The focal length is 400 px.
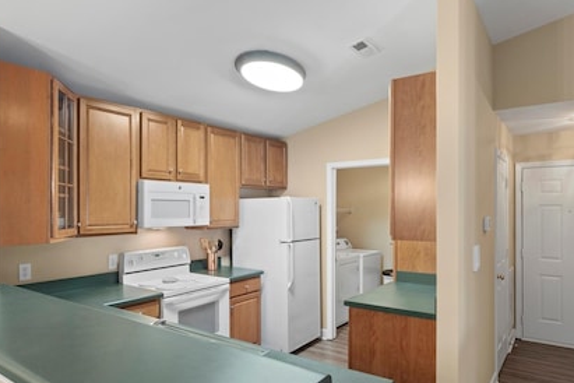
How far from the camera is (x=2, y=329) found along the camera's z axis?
101 centimetres

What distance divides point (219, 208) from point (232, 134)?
2.45ft

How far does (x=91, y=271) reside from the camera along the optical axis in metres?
3.09

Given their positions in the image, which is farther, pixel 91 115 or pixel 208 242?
pixel 208 242

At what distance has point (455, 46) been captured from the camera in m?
2.12

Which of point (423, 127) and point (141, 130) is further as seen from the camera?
point (141, 130)

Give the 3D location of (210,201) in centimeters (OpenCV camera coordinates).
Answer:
(-73, 10, 375)

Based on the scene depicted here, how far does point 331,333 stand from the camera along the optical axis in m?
4.41

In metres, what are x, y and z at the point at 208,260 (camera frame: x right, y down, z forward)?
(-0.78, 0.69, 3.96)

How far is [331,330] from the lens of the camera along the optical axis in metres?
4.41

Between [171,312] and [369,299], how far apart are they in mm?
1442

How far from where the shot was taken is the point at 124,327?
1.03 m

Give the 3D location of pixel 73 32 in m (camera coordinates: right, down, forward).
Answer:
(-1.18, -0.87, 2.19)

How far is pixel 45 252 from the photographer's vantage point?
281cm

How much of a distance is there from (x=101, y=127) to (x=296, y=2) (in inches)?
64.5

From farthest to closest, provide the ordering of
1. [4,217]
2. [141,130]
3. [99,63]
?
[141,130] → [99,63] → [4,217]

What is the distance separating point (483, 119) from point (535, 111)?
2.27 ft

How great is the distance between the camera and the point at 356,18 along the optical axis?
2.41 m

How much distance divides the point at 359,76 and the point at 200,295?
220 cm

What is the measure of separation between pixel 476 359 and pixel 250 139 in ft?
9.17

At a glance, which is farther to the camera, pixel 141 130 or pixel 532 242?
pixel 532 242

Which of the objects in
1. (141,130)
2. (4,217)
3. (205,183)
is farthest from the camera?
(205,183)

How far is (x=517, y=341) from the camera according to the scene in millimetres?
4328
